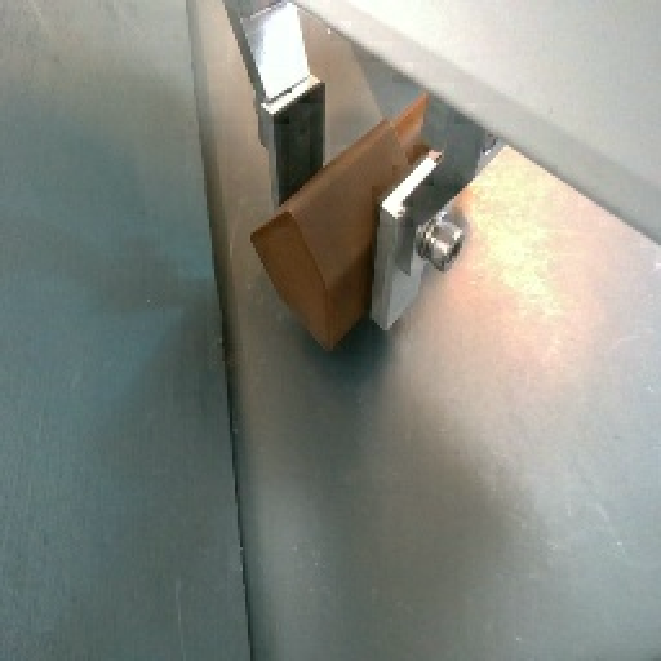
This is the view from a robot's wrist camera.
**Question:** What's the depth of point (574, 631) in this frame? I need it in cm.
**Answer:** roughly 11.0 cm

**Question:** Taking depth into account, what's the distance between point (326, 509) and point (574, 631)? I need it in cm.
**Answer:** roughly 7.3 cm

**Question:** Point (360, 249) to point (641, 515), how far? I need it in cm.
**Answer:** roughly 10.6 cm

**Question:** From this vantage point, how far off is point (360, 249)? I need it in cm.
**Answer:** roughly 12.1 cm

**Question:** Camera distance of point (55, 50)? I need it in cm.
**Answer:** roughly 15.0 cm

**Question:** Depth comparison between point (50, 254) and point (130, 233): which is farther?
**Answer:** point (130, 233)

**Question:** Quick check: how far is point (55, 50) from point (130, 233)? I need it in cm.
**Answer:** roughly 6.7 cm

